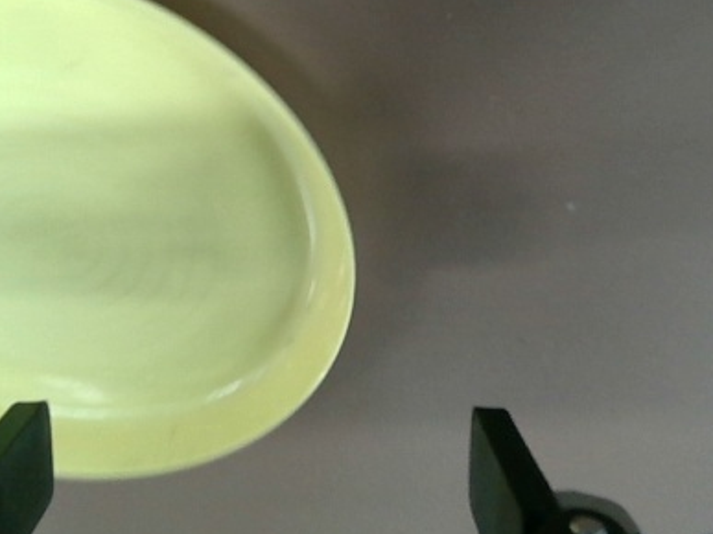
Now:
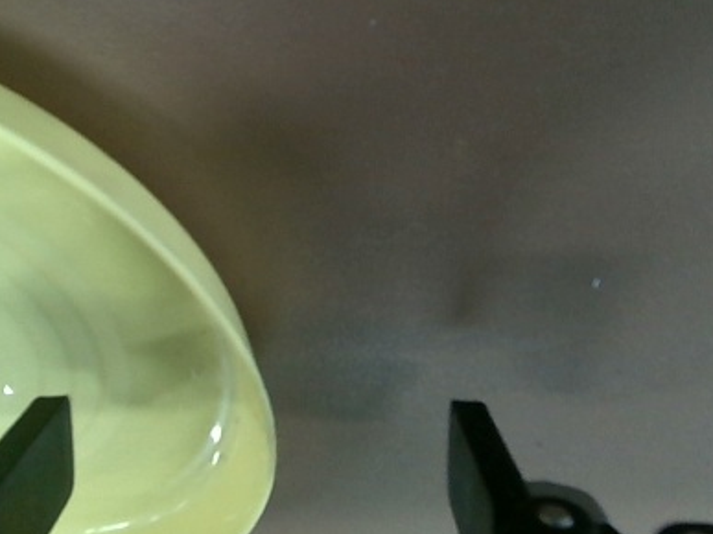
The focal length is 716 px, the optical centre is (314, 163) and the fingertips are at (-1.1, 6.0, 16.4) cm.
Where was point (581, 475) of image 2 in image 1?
[544, 386]
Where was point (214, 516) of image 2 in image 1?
[269, 399]
